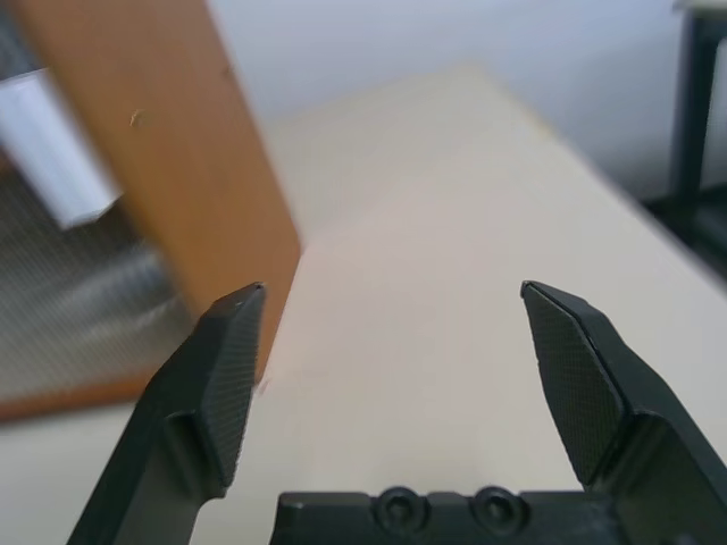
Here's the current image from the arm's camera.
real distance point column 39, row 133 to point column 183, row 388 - 16 centimetres.
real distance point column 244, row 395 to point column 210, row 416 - 2 centimetres.
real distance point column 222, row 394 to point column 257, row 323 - 3 centimetres.
